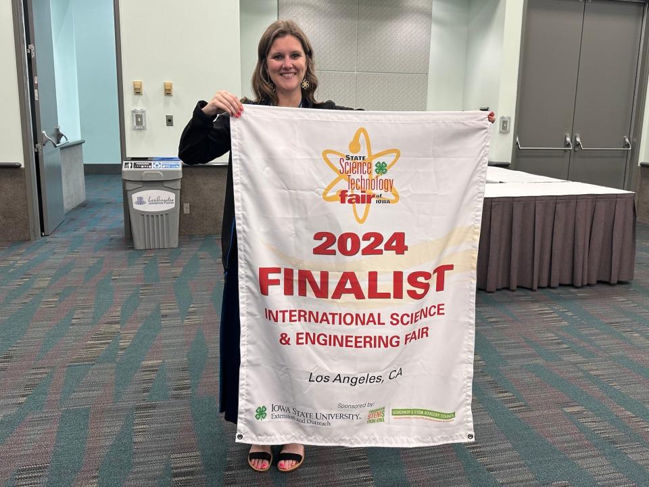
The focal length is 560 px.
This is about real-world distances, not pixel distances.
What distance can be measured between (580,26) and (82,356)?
213 inches

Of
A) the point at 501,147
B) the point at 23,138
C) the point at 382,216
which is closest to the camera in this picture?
the point at 382,216

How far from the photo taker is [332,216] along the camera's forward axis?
4.77 feet

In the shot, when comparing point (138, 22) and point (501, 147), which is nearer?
point (138, 22)

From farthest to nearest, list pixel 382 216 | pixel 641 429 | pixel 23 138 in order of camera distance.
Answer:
pixel 23 138 → pixel 641 429 → pixel 382 216

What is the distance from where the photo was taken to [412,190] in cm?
147

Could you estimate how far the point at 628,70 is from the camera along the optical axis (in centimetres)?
579

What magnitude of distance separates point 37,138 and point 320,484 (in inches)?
167

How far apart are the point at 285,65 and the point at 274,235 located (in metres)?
0.51

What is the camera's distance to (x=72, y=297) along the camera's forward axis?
3.42 metres

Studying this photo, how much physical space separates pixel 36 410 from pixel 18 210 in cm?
318

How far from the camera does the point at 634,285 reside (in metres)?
3.85

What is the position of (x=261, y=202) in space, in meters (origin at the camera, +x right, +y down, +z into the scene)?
(-0.17, -0.11, 1.47)

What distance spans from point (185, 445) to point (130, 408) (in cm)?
36

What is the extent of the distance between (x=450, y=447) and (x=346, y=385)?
678 millimetres

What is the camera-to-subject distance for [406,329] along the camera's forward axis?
151cm

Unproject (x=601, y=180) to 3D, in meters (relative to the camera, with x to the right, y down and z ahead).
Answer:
(2.99, -0.68, 6.04)

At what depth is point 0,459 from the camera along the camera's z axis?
183 centimetres

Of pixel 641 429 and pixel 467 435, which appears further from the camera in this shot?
pixel 641 429

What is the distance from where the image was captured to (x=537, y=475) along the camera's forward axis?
180 cm

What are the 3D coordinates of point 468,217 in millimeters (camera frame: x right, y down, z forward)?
(394, -71, 1523)

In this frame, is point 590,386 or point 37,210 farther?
point 37,210

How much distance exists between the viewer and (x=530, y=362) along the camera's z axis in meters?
2.63
